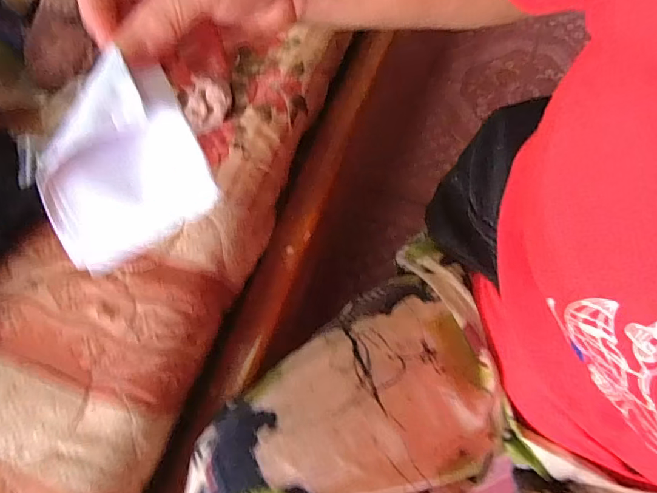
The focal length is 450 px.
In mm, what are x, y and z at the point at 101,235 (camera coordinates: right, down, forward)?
(-108, -5, 212)

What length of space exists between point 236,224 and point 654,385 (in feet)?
0.842

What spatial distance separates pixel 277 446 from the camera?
0.268 m

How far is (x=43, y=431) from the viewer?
0.871 feet

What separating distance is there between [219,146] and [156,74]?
119 millimetres

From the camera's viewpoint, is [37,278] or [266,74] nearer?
[37,278]

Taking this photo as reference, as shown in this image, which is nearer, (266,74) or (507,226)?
(507,226)

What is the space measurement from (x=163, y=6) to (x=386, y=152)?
2.052 ft

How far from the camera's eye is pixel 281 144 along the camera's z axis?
0.361 metres

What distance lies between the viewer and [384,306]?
1.218ft

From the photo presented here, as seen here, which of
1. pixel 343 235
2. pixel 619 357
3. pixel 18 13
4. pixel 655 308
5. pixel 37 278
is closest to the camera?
pixel 655 308

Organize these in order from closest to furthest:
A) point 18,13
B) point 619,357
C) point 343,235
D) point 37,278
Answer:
point 619,357, point 37,278, point 18,13, point 343,235

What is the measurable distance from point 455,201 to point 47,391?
15.14 inches

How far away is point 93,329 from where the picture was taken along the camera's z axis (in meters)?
0.288

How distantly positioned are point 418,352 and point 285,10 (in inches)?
9.74

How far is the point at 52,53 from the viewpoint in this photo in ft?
1.089

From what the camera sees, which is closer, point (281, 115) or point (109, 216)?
point (109, 216)

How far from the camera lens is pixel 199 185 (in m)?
0.210

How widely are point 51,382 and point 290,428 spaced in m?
0.151

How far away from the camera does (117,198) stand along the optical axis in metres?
0.214

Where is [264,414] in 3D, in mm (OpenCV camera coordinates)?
(-40, 106, 283)

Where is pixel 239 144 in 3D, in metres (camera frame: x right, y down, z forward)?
(-0.070, -0.080, 0.349)

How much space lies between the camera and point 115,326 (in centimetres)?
29.0
